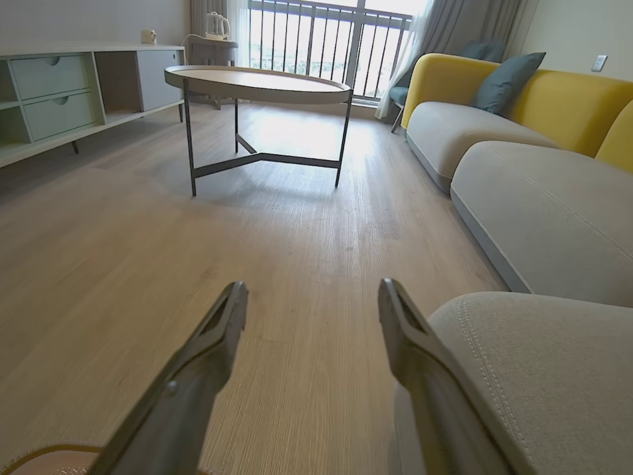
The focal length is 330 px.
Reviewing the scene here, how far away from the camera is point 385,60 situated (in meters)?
3.324

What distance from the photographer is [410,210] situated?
150.5 centimetres

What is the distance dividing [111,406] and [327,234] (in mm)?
835

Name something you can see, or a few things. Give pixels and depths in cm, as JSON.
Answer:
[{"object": "seat", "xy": [583, 390], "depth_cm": 29.8}]

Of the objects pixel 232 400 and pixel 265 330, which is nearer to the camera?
pixel 232 400

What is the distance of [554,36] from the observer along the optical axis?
2.298 metres

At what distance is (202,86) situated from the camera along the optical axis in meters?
1.170

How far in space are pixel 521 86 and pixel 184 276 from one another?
224.6cm

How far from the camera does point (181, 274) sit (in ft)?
3.123

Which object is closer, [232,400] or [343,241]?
[232,400]

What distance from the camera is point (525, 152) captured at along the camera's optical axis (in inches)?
47.50

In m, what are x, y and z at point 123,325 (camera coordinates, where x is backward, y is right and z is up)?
(-0.770, -0.457, -0.210)

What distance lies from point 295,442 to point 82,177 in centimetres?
147.1

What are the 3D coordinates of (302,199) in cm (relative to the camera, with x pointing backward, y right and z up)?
(-148.7, -6.2, 17.1)

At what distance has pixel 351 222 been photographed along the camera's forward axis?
1.339 metres

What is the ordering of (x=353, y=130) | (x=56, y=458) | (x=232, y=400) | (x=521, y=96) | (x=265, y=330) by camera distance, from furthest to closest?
(x=353, y=130)
(x=521, y=96)
(x=265, y=330)
(x=232, y=400)
(x=56, y=458)

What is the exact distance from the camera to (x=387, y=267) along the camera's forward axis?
3.608 feet

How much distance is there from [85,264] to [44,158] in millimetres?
1051
